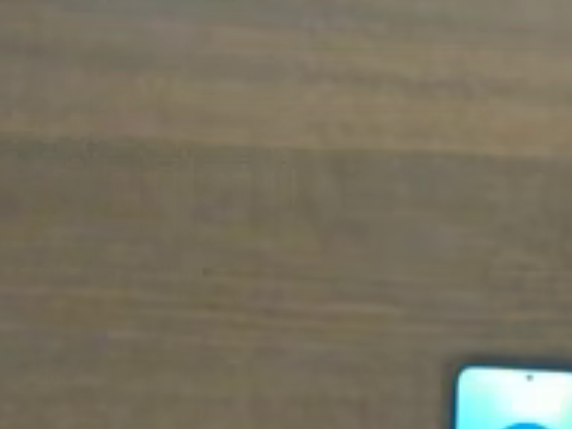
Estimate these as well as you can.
Give me the range from the camera to the surface at <350, 31>. (in millimeters)
Answer: 539 mm
What depth does the camera see the surface at <43, 320> at, in millimeters?
Answer: 495 mm
From where this photo was taken, how far away is the surface at <457, 213>, in millimeters?
Answer: 506 mm
How far does the surface at <382, 382> sit from the surface at <43, 320>, in millimeters?
Answer: 165 mm
At what distance from the camera does the surface at <162, 224> appear, in millimeters?
Answer: 509 mm
Would you say the surface at <382, 382> lies more than 600 mm from where the camera is? Yes or no?
Answer: no
Depth estimate for the surface at <311, 111>, please. (in millimeters)
Answer: 525 mm
